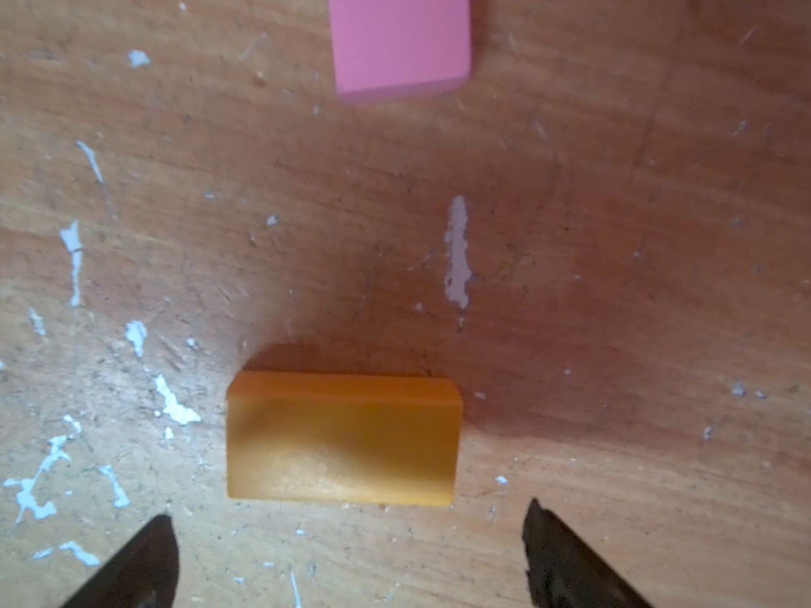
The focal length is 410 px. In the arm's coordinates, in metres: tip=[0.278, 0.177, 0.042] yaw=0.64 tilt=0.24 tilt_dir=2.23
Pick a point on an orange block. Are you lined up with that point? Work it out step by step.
Orange block: pixel (343, 438)
Going straight down, the gripper lands at: (356, 495)
Error right in the image ≈ -0.004 m
Error up in the image ≈ 0.015 m
Image right, in the arm's axes = (cos(yaw), sin(yaw)) = (cos(0.64), sin(0.64)) = (0.802, 0.597)
Image up, in the arm's axes = (-sin(yaw), cos(yaw)) = (-0.597, 0.802)
Move = error right × image right + error up × image up = -0.004 × (0.802, 0.597) + 0.015 × (-0.597, 0.802) = (-0.012, 0.010) m
Target = tip + move = (0.278, 0.177) + (-0.012, 0.010) = (0.266, 0.187) m
Length of the move = √((-0.012)² + 0.010²) = 0.016 m
Lined up (within 0.02 m)? 0.016 < 0.02, so yes
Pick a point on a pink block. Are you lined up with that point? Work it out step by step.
Pink block: pixel (399, 14)
Going straight down, the gripper lands at: (356, 495)
Error right in the image ≈ 0.009 m
Error up in the image ≈ 0.107 m
Image right, in the arm's axes = (cos(yaw), sin(yaw)) = (cos(0.64), sin(0.64)) = (0.802, 0.597)
Image up, in the arm's axes = (-sin(yaw), cos(yaw)) = (-0.597, 0.802)
Move = error right × image right + error up × image up = 0.009 × (0.802, 0.597) + 0.107 × (-0.597, 0.802) = (-0.057, 0.091) m
Target = tip + move = (0.278, 0.177) + (-0.057, 0.091) = (0.221, 0.268) m
Length of the move = √((-0.057)² + 0.091²) = 0.107 m
Lined up (within 0.02 m)? 0.107 ≥ 0.02, so no
